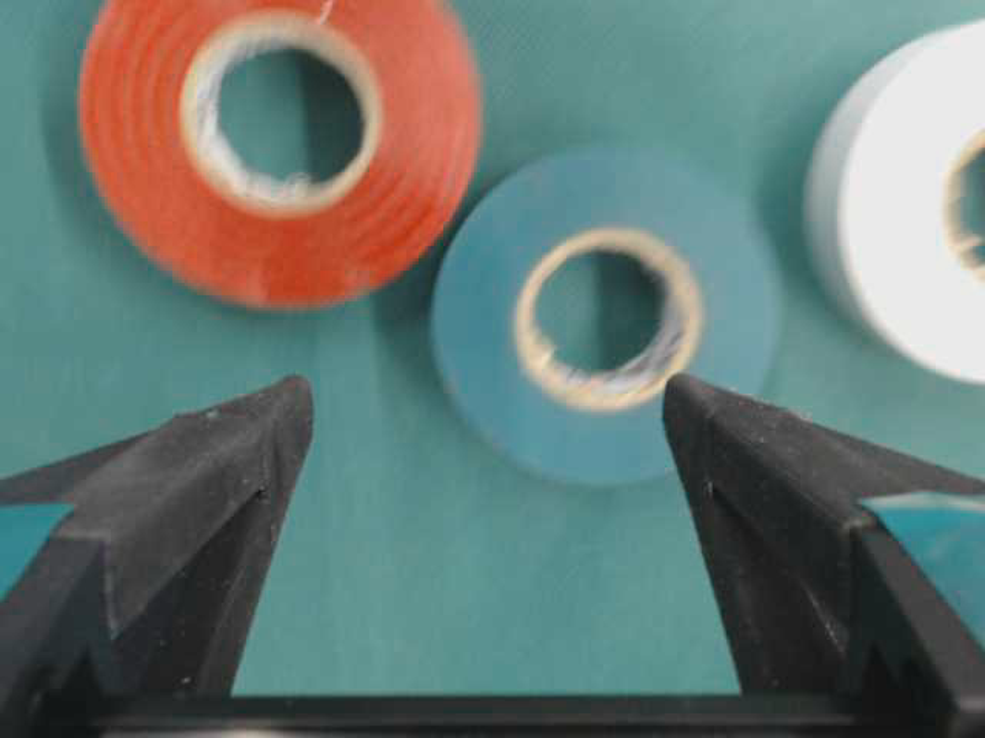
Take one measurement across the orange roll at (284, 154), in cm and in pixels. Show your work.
Real span ≈ 7.4 cm
Opposite edges: (86, 154), (476, 154)
Span in pixels = 476 − 86 = 390 px
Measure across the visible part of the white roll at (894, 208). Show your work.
Real span ≈ 6.3 cm
Opposite edges: (894, 51), (894, 349)
Span in pixels = 349 − 51 = 298 px
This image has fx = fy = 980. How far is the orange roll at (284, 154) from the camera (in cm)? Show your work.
Depth = focal length × real span ÷ span in pixels = 980 × 7.4 ÷ 390 = 18.6 cm
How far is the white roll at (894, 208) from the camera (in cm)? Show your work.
Depth = focal length × real span ÷ span in pixels = 980 × 6.3 ÷ 298 = 20.7 cm
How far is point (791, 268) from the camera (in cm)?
21.9
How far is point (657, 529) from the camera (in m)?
0.229
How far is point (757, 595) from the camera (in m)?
0.132
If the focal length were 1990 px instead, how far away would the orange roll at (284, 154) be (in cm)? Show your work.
Depth = focal length × real span ÷ span in pixels = 1990 × 7.4 ÷ 390 = 37.8 cm
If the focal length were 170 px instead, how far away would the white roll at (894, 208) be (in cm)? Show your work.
Depth = focal length × real span ÷ span in pixels = 170 × 6.3 ÷ 298 = 3.6 cm
